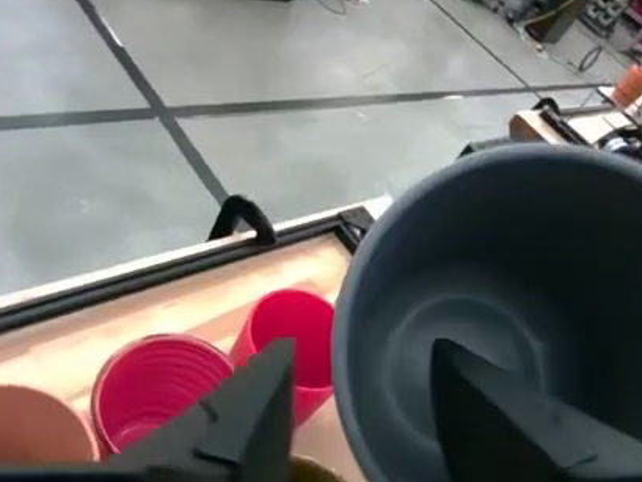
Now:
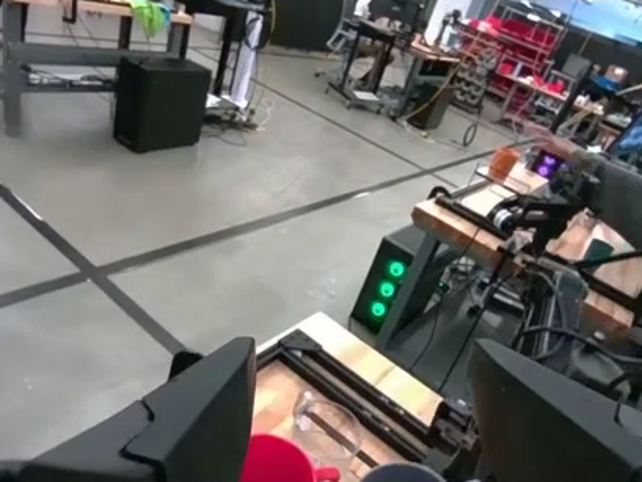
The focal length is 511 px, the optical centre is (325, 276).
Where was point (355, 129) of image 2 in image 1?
[465, 24]
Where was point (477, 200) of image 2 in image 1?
[586, 124]
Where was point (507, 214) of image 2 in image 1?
[622, 144]
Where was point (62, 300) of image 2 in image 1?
[127, 132]
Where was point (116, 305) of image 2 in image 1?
[179, 150]
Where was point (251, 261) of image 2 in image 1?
[323, 139]
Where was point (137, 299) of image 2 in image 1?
[200, 149]
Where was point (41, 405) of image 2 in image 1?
[91, 229]
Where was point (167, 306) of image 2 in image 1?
[228, 164]
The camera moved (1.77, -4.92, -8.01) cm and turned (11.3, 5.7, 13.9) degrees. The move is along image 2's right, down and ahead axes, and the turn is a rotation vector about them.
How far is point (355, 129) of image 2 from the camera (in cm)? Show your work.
Same point in image 1: (465, 24)
Lens distortion: small
Corrected for the turn = (465, 24) rotated by (-11.3, -5.7, -13.9) degrees = (357, 124)
Disparity in y = 124 - 129 = -5 px, too small to triangulate
Depth ≈ 573.0 cm
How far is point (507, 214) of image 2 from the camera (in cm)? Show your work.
Same point in image 1: (622, 144)
Lens distortion: small
Corrected for the turn = (622, 144) rotated by (-11.3, -5.7, -13.9) degrees = (523, 195)
Disparity in y = 195 - 214 = -19 px
Pixels from centre = 195 - 276 = -81 px
Depth = (focal length · move down - pixels from centre · move ahead) / disparity = (511 · (-4.92) - (-81) · (-8.01)) / (-19) = (-2514.12 - 648.81) / (-19) = -3162.93 / (-19) = 166.5 cm
